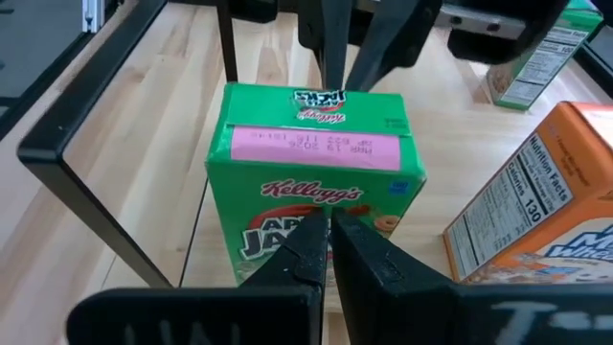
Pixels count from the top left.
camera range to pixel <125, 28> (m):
0.11
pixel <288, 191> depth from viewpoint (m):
0.11
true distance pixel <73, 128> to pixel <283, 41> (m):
0.42
